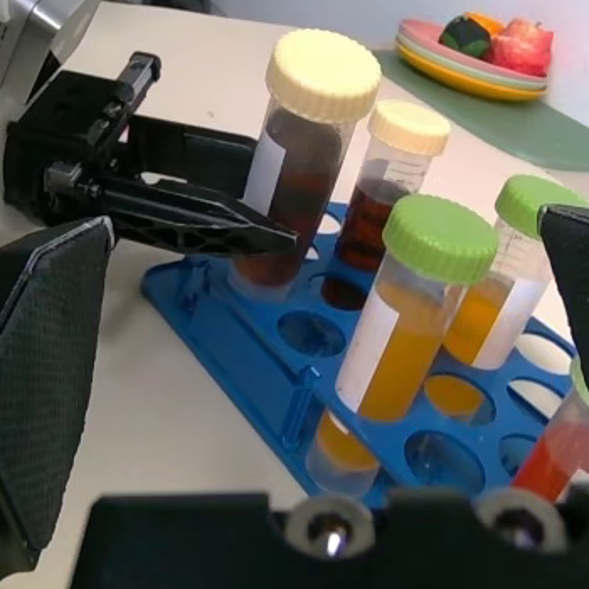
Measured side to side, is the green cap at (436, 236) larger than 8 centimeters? no
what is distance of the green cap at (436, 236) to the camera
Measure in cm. approximately 19.8 centimeters
